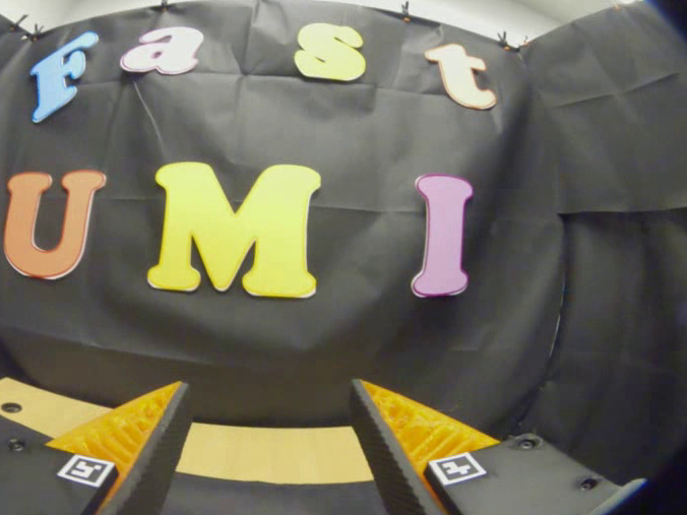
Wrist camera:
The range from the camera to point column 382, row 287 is 676mm.
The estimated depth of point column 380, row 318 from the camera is 675mm.
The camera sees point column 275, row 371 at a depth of 615mm.
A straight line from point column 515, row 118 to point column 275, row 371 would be 1033mm long.
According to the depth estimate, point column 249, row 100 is 659mm from the camera.
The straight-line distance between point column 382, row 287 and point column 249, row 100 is 566mm.
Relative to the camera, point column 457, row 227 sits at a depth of 739mm.
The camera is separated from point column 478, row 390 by 756mm.
